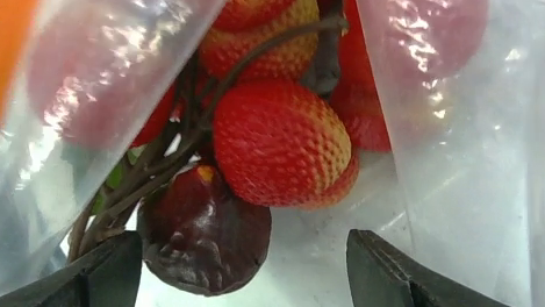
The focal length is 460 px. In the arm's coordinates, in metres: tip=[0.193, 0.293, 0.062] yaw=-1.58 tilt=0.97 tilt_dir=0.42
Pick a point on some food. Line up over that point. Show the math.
Food: pixel (207, 237)
Going straight down, the gripper lands at: (243, 237)
Gap right in the image ≈ -0.004 m
Gap up in the image ≈ 0.001 m
Image right, in the arm's axes = (cos(yaw), sin(yaw)) = (cos(-1.58), sin(-1.58)) = (-0.009, -1.000)
Image up, in the arm's axes = (-sin(yaw), cos(yaw)) = (1.000, -0.009)
Move = gap right * image right + gap up * image up = -0.004 * (-0.009, -1.000) + 0.001 * (1.000, -0.009) = (0.001, 0.004) m
Goal = tip + move = (0.193, 0.293) + (0.001, 0.004) = (0.194, 0.297) m
Length of the move = sqrt(0.001^2 + 0.004^2) = 0.004 m
Lined up already (within 0.02 m)? 0.004 < 0.02, so yes
